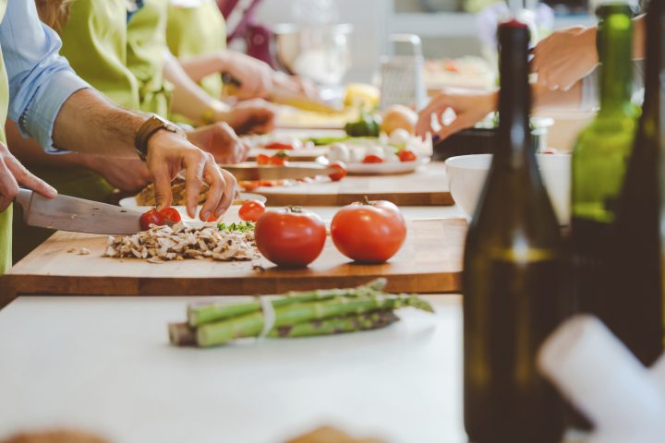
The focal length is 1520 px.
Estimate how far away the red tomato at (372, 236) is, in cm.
212.5
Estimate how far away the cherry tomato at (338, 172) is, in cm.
299.0
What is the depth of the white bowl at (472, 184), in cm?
228.7
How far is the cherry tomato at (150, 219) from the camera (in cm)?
232.7
